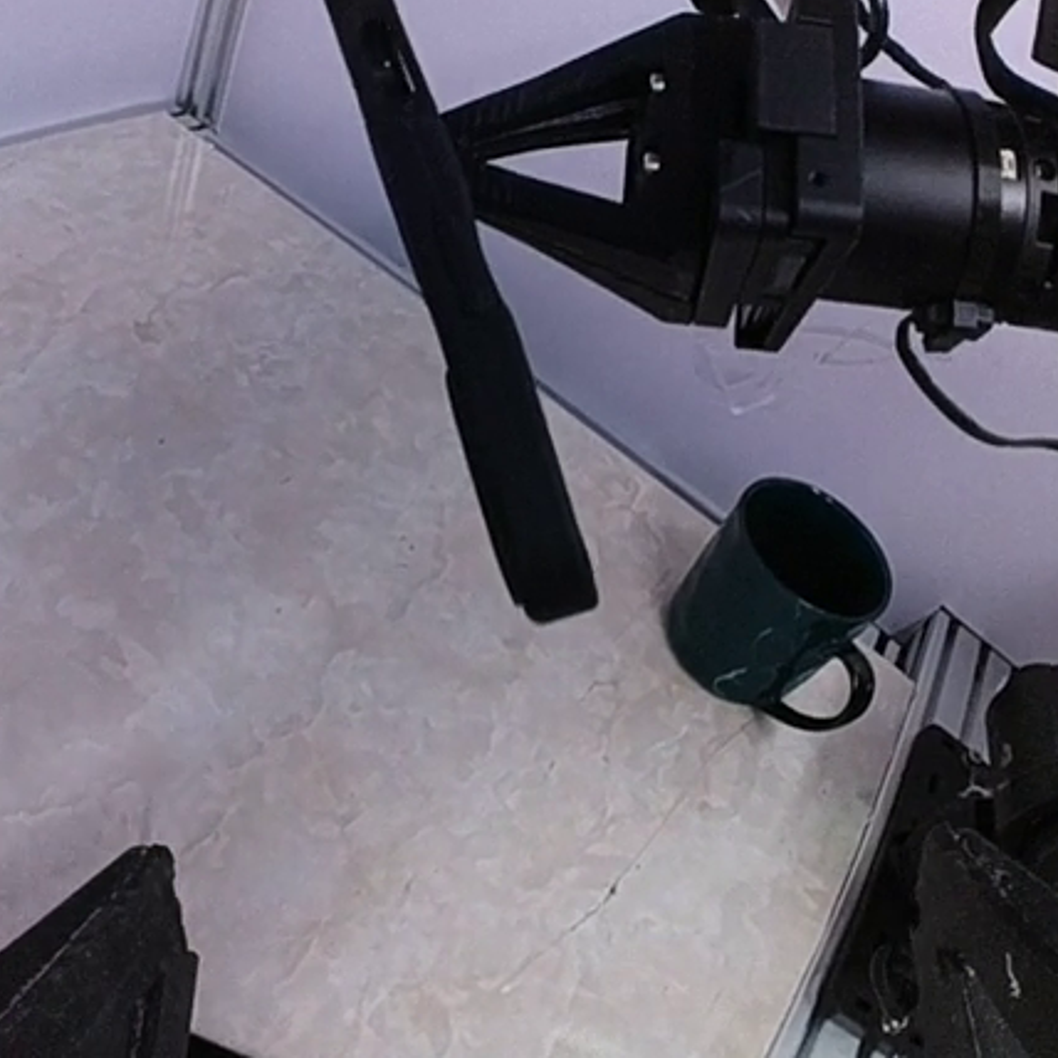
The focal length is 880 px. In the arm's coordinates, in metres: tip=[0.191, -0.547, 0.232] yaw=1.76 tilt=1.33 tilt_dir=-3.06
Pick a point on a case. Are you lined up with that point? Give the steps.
Case: at (465, 292)
Spot straight below the gripper: below the image
Error right in the image ≈ -0.023 m
Error up in the image ≈ 0.081 m
Image right, in the arm's axes = (cos(yaw), sin(yaw)) = (cos(1.76), sin(1.76)) = (-0.188, 0.982)
Image up, in the arm's axes = (-sin(yaw), cos(yaw)) = (-0.982, -0.188)
Move = error right × image right + error up × image up = -0.023 × (-0.188, 0.982) + 0.081 × (-0.982, -0.188) = (-0.075, -0.038) m
New position = tip + move = (0.191, -0.547) + (-0.075, -0.038) = (0.116, -0.585) m
Distance to move = √((-0.075)² + (-0.038)²) = 0.084 m
Lined up (within 0.02 m)? 0.084 ≥ 0.02, so no
